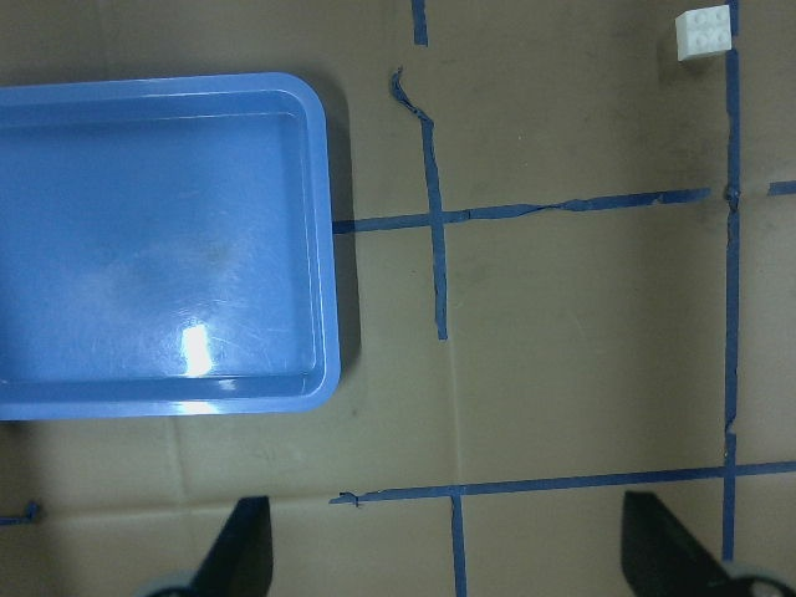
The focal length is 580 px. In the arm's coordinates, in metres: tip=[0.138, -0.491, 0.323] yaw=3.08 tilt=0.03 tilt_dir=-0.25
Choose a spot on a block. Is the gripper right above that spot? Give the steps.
Block: at (703, 30)
Spot straight below the gripper: (428, 326)
Gap right in the image ≈ 0.207 m
Gap up in the image ≈ 0.220 m
Image right, in the arm's axes = (cos(yaw), sin(yaw)) = (cos(3.08), sin(3.08)) = (-0.998, 0.062)
Image up, in the arm's axes = (-sin(yaw), cos(yaw)) = (-0.062, -0.998)
Move = gap right · image right + gap up · image up = 0.207 · (-0.998, 0.062) + 0.220 · (-0.062, -0.998) = (-0.220, -0.207) m
Goal = tip + move = (0.138, -0.491) + (-0.220, -0.207) = (-0.082, -0.698) m
Length of the move = √((-0.220)² + (-0.207)²) = 0.302 m
Lined up (within 0.02 m)? 0.302 ≥ 0.02, so no
